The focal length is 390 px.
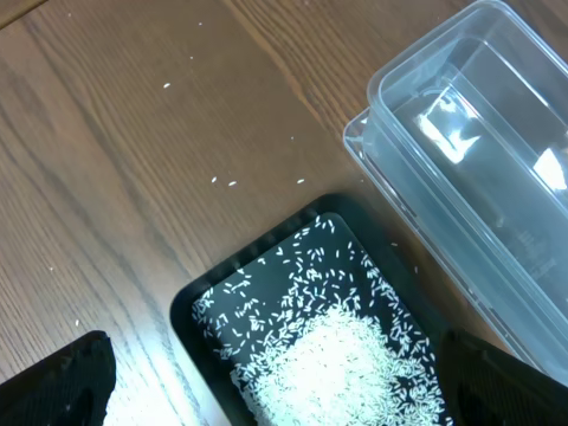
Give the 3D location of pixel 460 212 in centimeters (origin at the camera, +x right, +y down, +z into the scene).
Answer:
(12.8, 0.0, 28.2)

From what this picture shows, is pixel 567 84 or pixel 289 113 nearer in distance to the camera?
pixel 567 84

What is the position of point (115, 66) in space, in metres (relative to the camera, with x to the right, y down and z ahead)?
(-0.179, -0.155, 0.400)

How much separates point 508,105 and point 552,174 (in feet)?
0.27

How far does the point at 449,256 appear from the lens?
36.1cm

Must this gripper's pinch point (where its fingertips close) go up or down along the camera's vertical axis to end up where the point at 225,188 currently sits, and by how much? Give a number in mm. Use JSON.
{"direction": "up", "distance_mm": 58}

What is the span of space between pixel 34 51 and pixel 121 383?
35.7 centimetres

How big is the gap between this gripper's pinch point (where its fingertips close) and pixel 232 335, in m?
0.27

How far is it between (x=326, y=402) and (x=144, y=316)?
183mm

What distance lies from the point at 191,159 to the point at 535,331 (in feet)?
1.15

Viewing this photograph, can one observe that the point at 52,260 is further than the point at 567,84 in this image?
Yes

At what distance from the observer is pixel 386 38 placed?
0.41 m

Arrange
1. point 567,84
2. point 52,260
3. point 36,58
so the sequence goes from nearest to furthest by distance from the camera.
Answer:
point 567,84 < point 52,260 < point 36,58

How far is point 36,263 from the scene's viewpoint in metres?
0.36

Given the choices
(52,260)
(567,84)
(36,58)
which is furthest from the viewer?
(36,58)

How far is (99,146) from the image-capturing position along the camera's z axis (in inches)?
15.12

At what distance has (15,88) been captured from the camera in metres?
0.39

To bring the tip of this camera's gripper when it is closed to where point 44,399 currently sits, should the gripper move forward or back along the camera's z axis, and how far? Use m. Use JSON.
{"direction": "back", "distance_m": 0.024}

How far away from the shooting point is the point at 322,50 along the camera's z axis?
40.7 centimetres

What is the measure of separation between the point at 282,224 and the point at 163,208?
11.7 centimetres

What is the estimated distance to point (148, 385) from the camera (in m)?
0.34

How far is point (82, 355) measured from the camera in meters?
0.08

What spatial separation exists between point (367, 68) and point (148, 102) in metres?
0.23

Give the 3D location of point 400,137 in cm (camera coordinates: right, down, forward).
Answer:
(8.4, -5.5, 28.2)

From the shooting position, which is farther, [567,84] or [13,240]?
[13,240]

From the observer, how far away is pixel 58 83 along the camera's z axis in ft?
1.30

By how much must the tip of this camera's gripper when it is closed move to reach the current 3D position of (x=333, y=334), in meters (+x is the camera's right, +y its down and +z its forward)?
(0.049, 0.077, 0.256)
